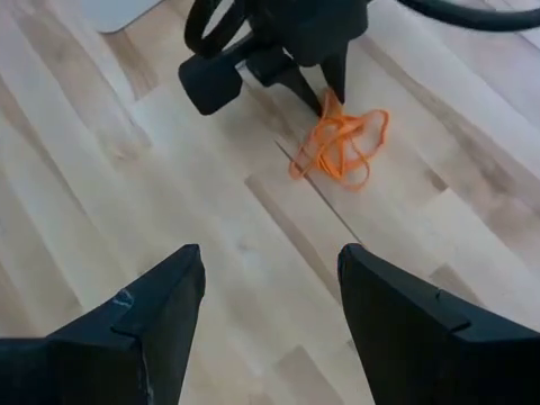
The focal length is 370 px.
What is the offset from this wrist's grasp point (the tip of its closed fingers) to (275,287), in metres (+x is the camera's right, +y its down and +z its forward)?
(0.001, 0.051, 0.193)

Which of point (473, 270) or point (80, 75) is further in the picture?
point (80, 75)

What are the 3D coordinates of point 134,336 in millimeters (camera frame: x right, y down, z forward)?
(-21, 21, 56)

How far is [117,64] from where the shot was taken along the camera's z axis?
0.354 m

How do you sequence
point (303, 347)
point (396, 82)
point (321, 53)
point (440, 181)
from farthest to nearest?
point (396, 82), point (440, 181), point (303, 347), point (321, 53)

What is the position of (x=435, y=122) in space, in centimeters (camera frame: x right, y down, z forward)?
(14.2, -6.9, 32.6)

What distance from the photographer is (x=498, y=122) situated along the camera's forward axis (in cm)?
32.3

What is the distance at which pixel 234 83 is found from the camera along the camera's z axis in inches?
10.33

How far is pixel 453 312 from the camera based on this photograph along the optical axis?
0.228ft

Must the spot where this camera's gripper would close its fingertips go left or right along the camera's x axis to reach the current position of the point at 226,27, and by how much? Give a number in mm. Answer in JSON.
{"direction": "left", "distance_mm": 33}

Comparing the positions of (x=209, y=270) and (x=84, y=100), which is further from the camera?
(x=84, y=100)

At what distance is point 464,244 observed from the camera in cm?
30.3

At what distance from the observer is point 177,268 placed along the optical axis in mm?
85

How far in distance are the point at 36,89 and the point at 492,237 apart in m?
0.440

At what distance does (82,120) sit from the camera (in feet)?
1.125

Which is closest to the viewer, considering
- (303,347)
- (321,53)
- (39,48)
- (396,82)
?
(321,53)

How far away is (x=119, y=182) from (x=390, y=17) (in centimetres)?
29.5

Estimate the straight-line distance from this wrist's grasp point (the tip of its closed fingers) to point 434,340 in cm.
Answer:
5.1

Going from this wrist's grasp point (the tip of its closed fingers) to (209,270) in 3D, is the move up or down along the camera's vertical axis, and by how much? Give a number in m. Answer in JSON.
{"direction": "down", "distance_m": 0.039}

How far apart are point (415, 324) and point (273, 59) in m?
0.234

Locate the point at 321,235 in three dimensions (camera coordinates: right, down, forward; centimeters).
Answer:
(4.2, 2.8, 31.0)

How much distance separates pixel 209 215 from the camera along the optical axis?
0.318 m

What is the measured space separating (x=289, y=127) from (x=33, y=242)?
0.842 feet

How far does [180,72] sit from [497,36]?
0.283 m

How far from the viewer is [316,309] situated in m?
0.297

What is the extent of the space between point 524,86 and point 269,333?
302 millimetres

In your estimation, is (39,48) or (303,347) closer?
(303,347)
